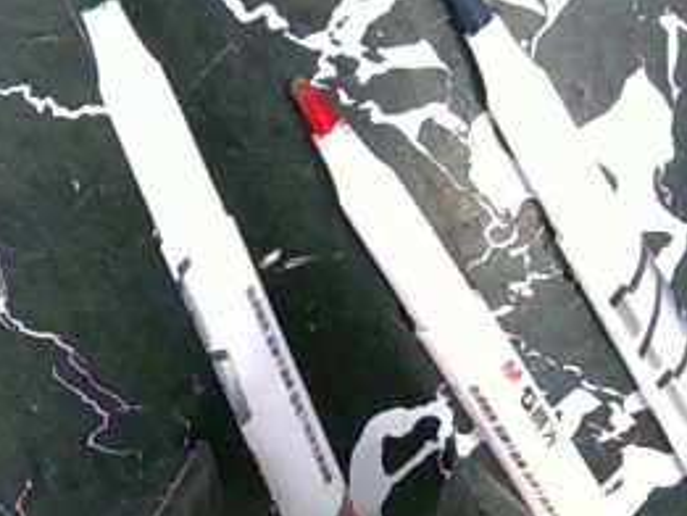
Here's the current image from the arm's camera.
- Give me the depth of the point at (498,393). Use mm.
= 138
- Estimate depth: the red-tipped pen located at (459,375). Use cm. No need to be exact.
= 14
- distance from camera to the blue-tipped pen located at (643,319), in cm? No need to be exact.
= 14
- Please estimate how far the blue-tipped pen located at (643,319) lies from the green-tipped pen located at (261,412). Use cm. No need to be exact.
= 5
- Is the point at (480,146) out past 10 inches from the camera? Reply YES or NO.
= NO
